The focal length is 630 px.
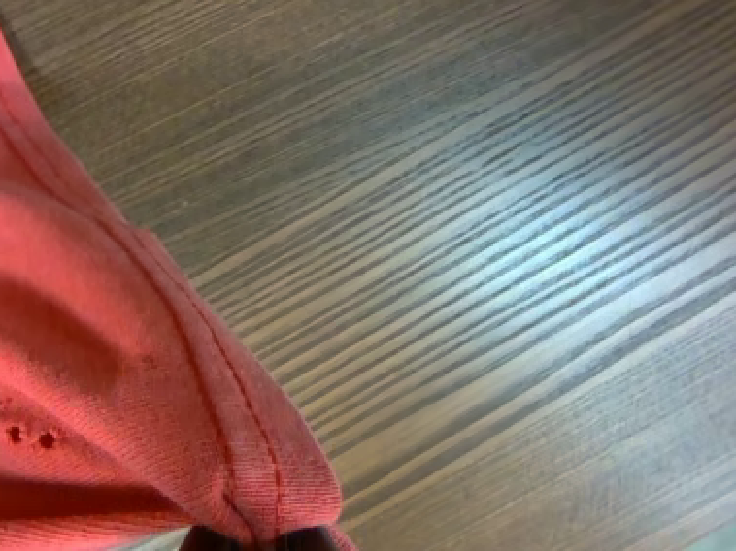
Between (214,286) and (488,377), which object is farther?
(488,377)

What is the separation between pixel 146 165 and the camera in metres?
0.212

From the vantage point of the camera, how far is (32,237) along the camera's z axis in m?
0.176

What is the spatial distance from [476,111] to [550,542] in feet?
0.754

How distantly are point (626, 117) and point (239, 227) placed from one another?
0.533 ft

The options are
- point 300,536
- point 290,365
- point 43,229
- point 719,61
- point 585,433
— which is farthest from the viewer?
point 585,433

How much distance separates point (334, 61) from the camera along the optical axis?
224 millimetres

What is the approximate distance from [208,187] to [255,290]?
0.145 feet

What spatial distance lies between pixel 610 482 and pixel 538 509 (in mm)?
41

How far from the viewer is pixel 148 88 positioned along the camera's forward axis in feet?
0.669

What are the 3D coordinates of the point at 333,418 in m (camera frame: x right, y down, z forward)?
(-0.016, 0.062, 0.273)

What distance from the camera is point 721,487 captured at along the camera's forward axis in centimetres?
37.3

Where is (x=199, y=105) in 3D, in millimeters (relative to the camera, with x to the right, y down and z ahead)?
(-58, -59, 212)

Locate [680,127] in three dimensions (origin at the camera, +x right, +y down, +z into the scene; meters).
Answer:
(0.127, -0.061, 0.284)

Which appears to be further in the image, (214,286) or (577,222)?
(577,222)

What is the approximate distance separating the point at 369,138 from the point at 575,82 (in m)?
0.085

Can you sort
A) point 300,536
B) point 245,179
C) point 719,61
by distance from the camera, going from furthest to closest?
point 719,61 > point 245,179 > point 300,536

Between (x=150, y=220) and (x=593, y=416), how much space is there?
9.07 inches

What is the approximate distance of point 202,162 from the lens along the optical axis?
0.218 metres

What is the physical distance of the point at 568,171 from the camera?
27.2 cm

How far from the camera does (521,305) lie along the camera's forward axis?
0.940 feet

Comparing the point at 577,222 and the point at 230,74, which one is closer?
the point at 230,74

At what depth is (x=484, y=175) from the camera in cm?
25.9
